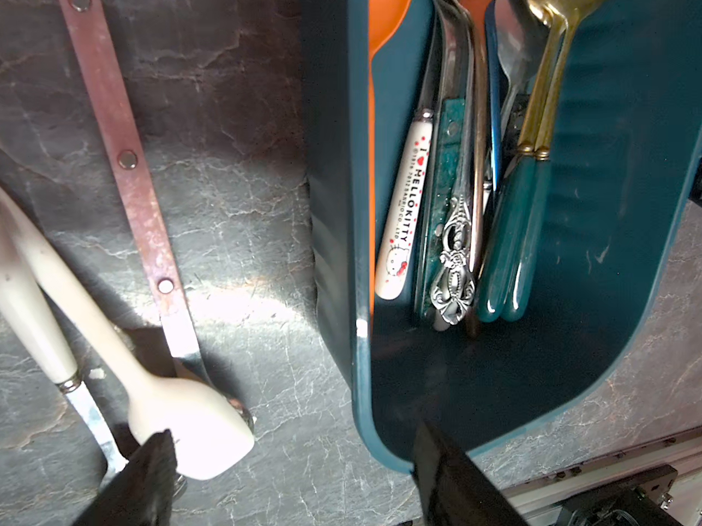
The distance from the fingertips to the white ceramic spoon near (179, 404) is three inches.
